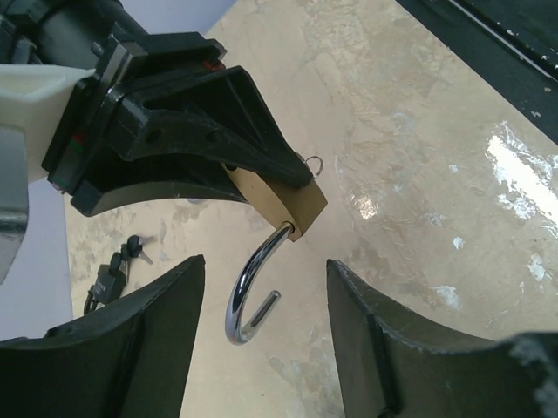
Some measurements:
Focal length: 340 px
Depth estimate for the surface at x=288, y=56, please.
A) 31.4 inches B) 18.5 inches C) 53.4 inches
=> B)
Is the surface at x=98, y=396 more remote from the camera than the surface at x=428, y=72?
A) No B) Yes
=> A)
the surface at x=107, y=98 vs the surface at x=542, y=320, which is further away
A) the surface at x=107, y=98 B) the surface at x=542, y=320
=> B)
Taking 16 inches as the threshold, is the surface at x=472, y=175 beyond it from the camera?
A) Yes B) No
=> B)
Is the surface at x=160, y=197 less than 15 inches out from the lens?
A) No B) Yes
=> B)
